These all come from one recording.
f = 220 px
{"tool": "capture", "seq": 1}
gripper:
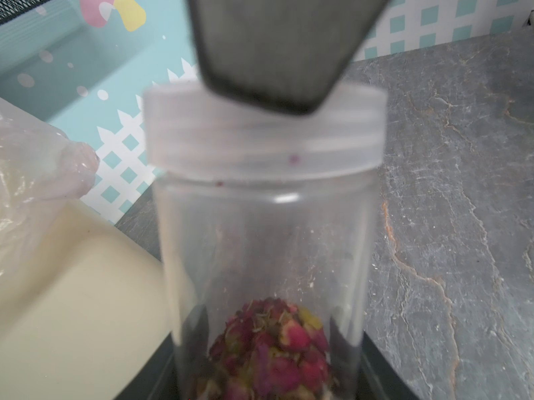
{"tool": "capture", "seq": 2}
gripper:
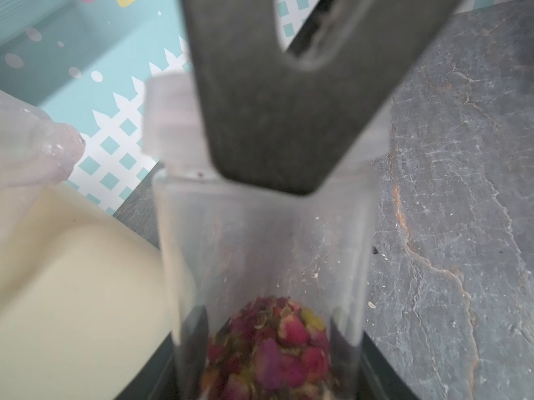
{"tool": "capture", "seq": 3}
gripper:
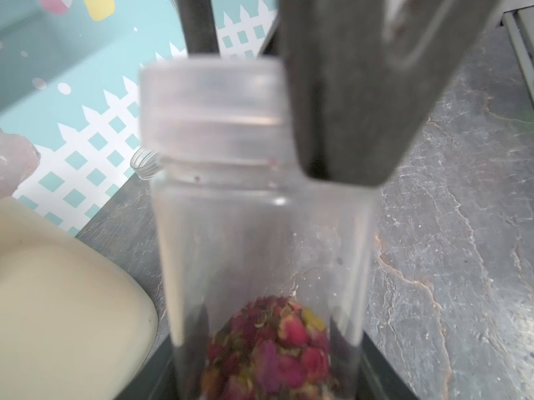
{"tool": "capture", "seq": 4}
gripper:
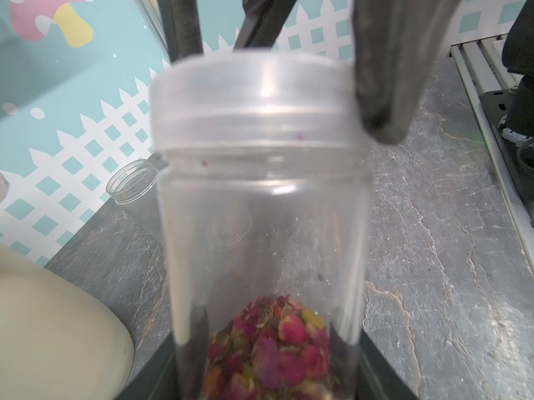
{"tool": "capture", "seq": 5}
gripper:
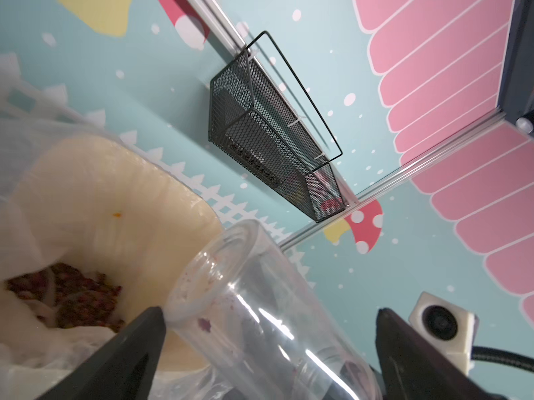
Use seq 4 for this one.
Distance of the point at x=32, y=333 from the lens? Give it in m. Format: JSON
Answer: {"estimate_m": 0.164}
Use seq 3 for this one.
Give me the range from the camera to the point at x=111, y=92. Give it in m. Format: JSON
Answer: {"estimate_m": 0.541}
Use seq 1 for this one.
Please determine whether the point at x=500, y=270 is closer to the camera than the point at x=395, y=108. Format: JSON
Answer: {"estimate": true}
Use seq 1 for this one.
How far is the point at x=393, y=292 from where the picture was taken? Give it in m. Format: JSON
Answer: {"estimate_m": 0.223}
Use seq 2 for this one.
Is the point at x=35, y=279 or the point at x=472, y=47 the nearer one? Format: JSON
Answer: {"estimate": "point at x=35, y=279"}
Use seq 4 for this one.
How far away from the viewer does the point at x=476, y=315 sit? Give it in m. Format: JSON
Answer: {"estimate_m": 0.183}
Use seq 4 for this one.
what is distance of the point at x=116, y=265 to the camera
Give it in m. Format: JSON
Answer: {"estimate_m": 0.369}
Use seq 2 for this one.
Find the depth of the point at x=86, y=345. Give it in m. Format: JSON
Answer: {"estimate_m": 0.182}
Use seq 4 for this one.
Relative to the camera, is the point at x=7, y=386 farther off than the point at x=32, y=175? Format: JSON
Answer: {"estimate": false}
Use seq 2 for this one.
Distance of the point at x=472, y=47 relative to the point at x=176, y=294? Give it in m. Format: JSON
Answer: {"estimate_m": 0.516}
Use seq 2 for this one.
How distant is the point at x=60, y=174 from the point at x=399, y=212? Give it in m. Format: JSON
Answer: {"estimate_m": 0.292}
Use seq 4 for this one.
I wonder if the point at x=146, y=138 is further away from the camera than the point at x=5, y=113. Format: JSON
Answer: {"estimate": true}
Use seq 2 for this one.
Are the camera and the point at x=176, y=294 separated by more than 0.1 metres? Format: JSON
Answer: {"estimate": false}
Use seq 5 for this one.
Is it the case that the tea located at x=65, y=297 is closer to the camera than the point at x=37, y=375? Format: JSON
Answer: {"estimate": false}
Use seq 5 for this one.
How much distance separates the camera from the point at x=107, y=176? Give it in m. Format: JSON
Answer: {"estimate_m": 0.245}
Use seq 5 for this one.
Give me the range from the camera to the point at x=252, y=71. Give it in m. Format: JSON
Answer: {"estimate_m": 0.393}
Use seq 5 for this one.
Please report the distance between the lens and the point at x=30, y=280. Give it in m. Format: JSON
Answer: {"estimate_m": 0.316}
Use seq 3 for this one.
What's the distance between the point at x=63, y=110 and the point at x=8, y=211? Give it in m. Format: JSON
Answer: {"estimate_m": 0.453}
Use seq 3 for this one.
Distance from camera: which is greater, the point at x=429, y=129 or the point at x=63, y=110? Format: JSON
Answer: {"estimate": "point at x=63, y=110"}
